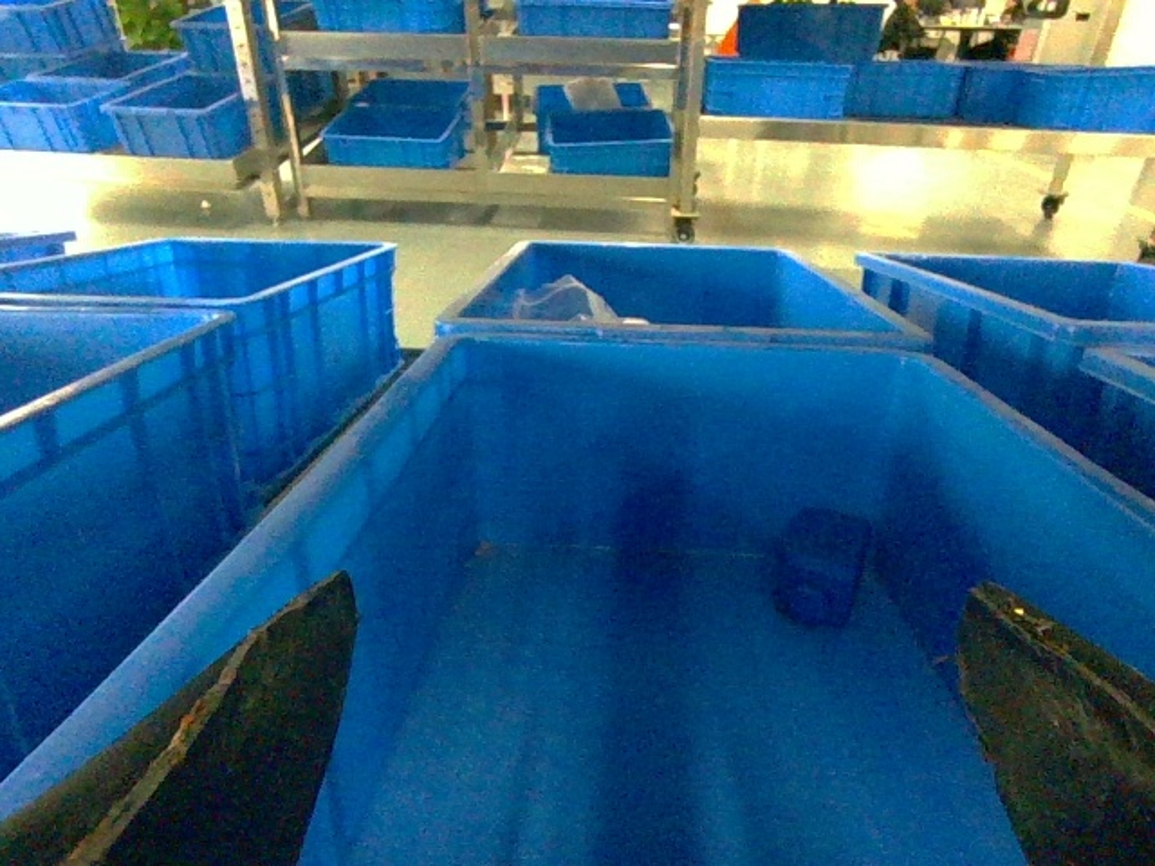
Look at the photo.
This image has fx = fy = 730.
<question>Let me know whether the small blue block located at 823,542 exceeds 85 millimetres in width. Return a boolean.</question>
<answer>False</answer>
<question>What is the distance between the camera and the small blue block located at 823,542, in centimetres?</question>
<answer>About 46.8 centimetres.</answer>
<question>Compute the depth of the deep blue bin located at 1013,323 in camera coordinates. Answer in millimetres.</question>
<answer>About 556 millimetres.</answer>
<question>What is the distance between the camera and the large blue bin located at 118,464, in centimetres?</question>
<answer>About 40.4 centimetres.</answer>
